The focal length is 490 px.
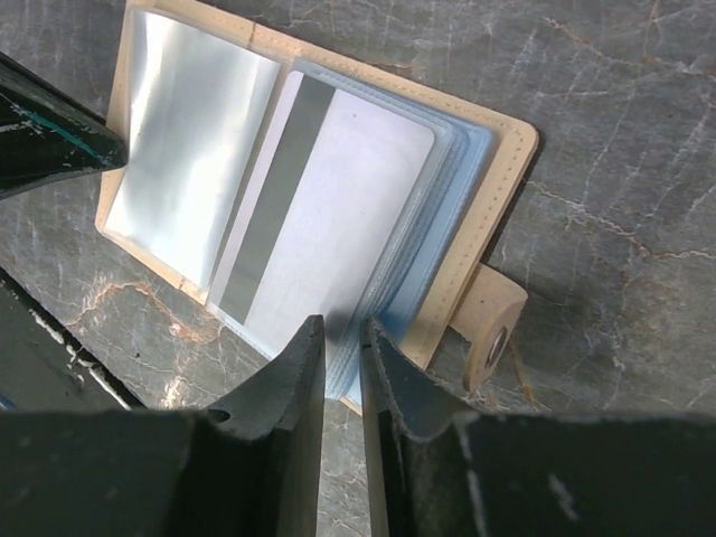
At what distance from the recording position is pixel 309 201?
156 mm

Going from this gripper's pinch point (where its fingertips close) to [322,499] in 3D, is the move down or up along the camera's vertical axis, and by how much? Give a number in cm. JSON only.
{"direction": "down", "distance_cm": 6.8}

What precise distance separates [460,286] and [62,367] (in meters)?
0.209

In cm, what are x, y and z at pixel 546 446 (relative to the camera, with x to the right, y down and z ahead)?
(1.3, 1.2, 3.3)

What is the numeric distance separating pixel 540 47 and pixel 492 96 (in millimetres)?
17

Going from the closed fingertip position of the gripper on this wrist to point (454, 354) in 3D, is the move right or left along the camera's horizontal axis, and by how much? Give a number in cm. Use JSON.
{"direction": "right", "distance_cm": 3.5}

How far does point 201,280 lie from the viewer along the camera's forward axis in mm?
186

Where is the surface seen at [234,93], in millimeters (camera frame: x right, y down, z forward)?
(-43, -61, 168)

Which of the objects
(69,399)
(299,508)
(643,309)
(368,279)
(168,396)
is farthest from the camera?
(69,399)

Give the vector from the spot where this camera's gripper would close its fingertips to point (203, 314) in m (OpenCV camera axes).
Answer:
(-0.058, 0.001, 0.045)

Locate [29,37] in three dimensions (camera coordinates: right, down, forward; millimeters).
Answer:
(-156, -110, 225)

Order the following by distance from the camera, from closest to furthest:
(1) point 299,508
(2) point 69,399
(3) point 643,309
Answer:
(1) point 299,508, (3) point 643,309, (2) point 69,399

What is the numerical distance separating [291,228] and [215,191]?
38 millimetres

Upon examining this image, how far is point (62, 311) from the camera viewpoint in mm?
235

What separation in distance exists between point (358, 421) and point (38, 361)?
0.185 m

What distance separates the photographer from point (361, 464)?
16.8cm

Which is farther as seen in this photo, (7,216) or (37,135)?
(7,216)

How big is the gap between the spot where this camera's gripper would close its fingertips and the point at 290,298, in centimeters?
2.3

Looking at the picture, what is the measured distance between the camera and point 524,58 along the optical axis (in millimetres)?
133

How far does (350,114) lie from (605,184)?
7.4cm

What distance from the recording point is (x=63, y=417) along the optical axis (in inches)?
1.33

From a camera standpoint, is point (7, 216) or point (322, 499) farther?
point (7, 216)

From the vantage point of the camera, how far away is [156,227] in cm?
19.6

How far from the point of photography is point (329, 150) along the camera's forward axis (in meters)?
0.150

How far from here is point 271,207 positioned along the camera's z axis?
0.535ft

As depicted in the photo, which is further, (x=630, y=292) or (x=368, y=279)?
(x=368, y=279)
